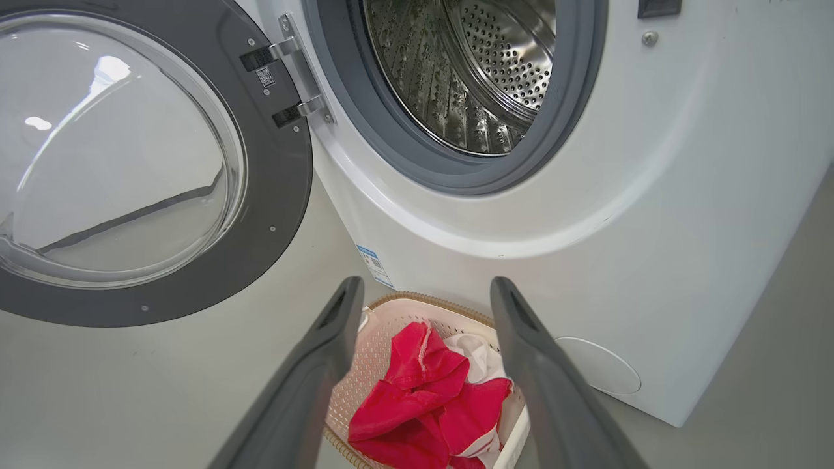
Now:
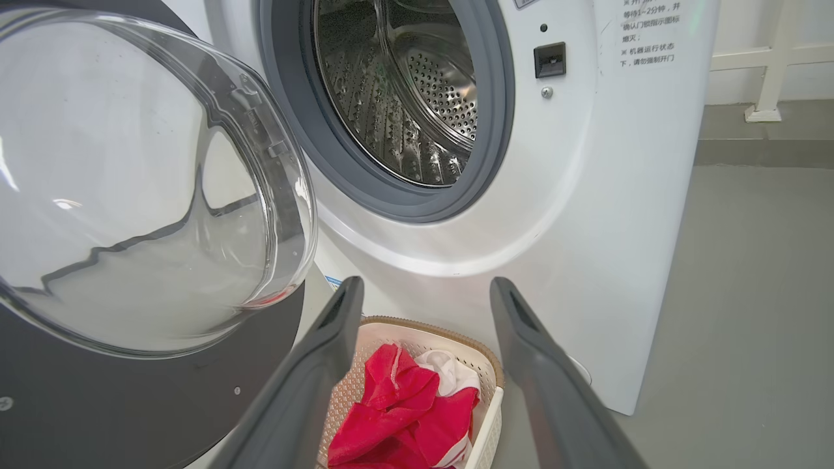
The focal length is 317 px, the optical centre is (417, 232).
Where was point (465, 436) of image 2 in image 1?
[493, 429]
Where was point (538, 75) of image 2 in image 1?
[641, 15]
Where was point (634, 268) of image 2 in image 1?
[730, 267]
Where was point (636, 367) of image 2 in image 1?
[702, 379]
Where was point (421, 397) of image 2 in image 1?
[448, 381]
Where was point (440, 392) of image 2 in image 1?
[470, 379]
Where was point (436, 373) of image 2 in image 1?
[467, 358]
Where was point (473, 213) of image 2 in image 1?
[528, 187]
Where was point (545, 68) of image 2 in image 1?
[652, 5]
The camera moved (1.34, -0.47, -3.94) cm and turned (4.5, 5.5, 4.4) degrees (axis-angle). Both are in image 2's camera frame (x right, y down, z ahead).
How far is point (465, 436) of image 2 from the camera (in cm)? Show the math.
Match in image 1: (493, 429)
Lens distortion: small
With the camera's turn undone = (493, 429) rotated by (-4.5, -5.5, -4.4) degrees = (481, 455)
Parallax in y = 455 - 436 = 19 px
Pixels from centre = 455 - 232 = 223 px
Depth = (focal length * move down - pixels from centre * move ahead) / parallax = (317 * (-0.47) - 223 * (-3.94)) / 19 = (-148.99 - (-878.62)) / 19 = 729.63 / 19 = 38.4 cm
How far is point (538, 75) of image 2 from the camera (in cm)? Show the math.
Match in image 1: (641, 15)
Lens distortion: too large to triangulate
Depth ~ 25.1 cm
